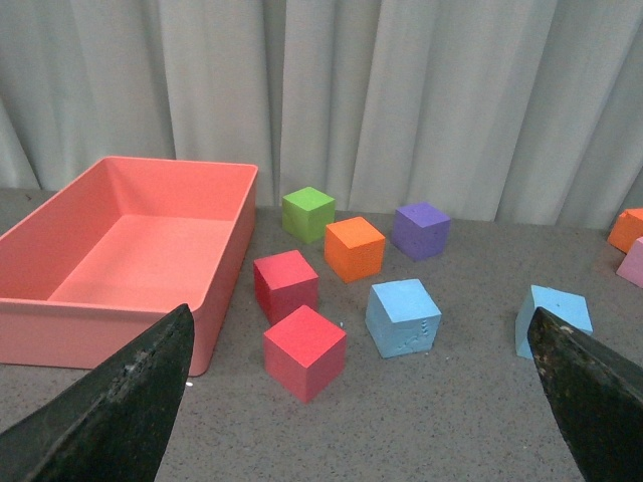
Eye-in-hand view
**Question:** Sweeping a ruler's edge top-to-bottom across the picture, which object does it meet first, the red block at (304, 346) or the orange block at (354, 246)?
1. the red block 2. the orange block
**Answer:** 2

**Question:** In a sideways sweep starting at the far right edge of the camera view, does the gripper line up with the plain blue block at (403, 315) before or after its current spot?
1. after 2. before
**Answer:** 2

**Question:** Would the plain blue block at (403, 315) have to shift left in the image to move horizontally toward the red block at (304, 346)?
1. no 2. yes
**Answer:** 2

